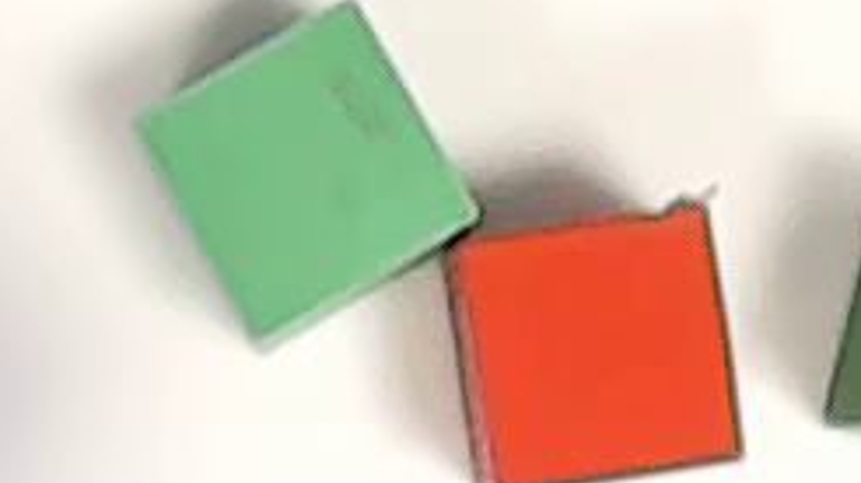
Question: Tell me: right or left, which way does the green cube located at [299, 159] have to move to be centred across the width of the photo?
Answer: Right

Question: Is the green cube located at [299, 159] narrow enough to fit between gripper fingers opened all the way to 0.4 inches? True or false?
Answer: False

